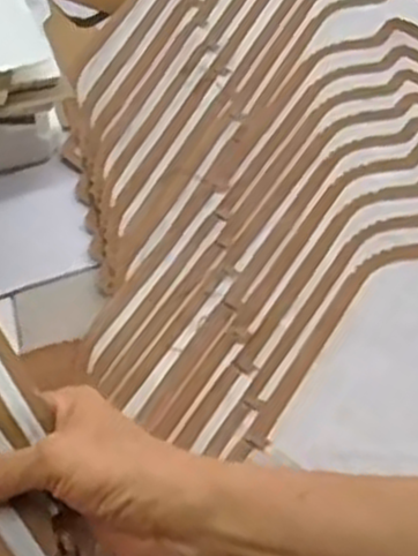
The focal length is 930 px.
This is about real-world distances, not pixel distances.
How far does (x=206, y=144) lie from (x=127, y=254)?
104mm

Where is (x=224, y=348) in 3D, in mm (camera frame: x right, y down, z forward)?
(9, 42, 581)

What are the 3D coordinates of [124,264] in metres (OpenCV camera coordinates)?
(-0.055, -0.009, 0.602)

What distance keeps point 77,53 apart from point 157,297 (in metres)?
0.205

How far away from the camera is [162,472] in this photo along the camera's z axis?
42.5 cm

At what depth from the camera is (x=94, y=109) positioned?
0.655 m

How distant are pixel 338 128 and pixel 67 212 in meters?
0.206

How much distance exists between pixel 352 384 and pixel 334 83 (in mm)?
228

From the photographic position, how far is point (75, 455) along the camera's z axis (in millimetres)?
431

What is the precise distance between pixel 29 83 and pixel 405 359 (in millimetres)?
287

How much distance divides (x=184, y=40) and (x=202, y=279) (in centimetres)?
20.3

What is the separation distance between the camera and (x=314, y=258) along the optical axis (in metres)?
0.623

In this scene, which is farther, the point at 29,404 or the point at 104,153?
the point at 104,153

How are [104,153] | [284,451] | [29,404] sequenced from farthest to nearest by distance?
[104,153], [284,451], [29,404]

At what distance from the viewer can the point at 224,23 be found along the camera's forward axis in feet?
2.301

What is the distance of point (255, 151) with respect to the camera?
0.654 meters

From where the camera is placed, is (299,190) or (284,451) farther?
(299,190)

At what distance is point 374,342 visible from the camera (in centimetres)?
60.2

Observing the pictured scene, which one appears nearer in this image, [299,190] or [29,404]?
[29,404]

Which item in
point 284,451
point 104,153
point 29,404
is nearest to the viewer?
point 29,404

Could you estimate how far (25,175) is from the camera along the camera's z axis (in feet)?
2.058

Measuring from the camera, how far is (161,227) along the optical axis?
2.018 feet

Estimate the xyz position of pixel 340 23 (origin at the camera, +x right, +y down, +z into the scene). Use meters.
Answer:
(0.101, -0.196, 0.712)
